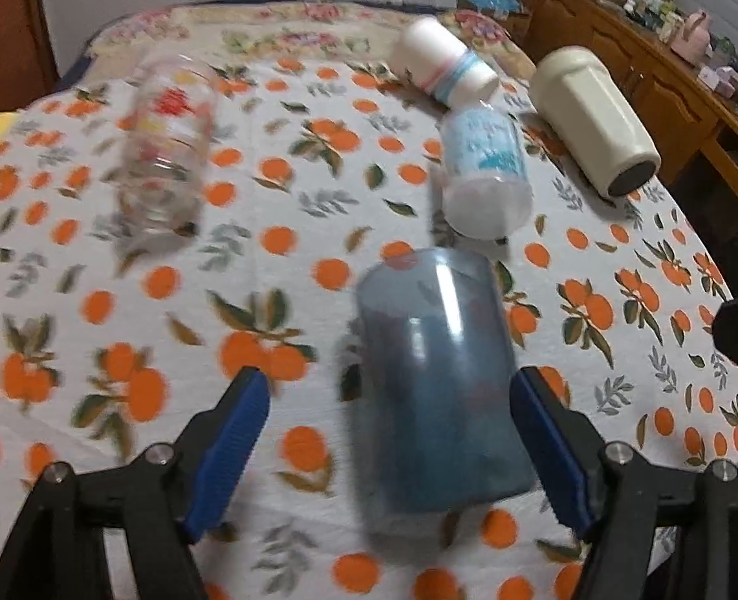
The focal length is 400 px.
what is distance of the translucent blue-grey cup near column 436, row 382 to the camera The camera sees the translucent blue-grey cup near column 436, row 382 at a depth of 13.6 centimeters.
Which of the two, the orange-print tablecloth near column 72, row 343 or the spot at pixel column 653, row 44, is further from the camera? Comparing the orange-print tablecloth near column 72, row 343 with the spot at pixel column 653, row 44, the object at greater depth is the spot at pixel column 653, row 44.
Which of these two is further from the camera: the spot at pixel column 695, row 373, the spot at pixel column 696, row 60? Of the spot at pixel column 695, row 373 and the spot at pixel column 696, row 60, the one farther from the camera is the spot at pixel column 696, row 60.
